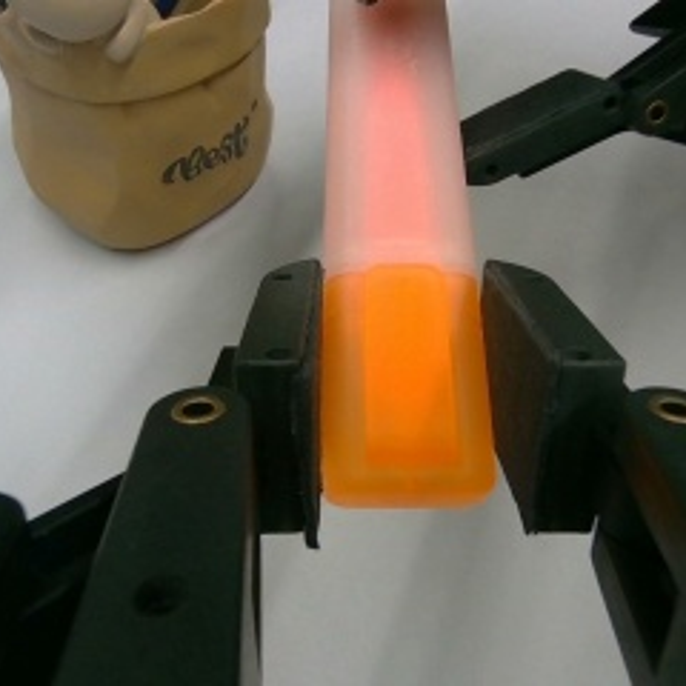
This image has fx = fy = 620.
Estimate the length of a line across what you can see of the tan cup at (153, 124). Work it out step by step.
Physical size: about 7.9 cm
Opposite edges: (12, 124), (270, 124)
Apparent size = 270 - 12 = 258 px
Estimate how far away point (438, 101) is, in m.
0.107
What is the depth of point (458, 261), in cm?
9.6
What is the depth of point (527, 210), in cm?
24.2
